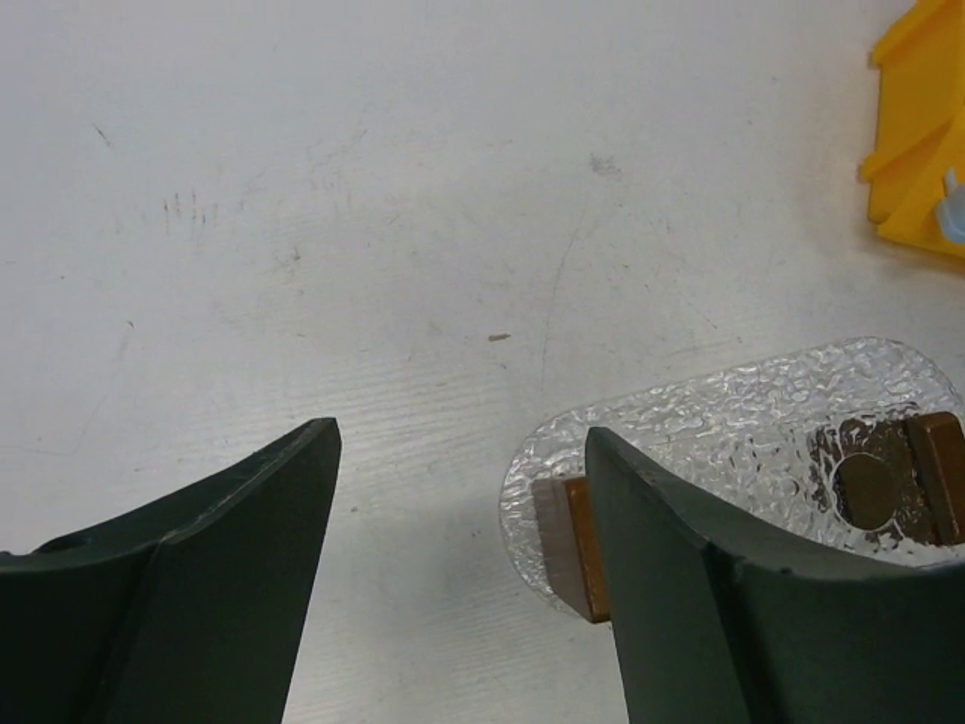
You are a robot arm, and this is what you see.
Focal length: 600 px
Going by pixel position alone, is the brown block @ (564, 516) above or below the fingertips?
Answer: In the image, the brown block @ (564, 516) is below the fingertips.
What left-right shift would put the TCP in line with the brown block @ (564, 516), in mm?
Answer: Probably 41 millimetres right.
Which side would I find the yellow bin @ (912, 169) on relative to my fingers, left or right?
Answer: Easy: right.
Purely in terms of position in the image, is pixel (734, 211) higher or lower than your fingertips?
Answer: Pixel (734, 211) is higher in the image.
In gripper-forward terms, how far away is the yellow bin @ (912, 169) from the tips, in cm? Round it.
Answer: About 22 centimetres, forward only.
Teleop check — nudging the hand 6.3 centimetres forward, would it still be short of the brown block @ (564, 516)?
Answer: No.
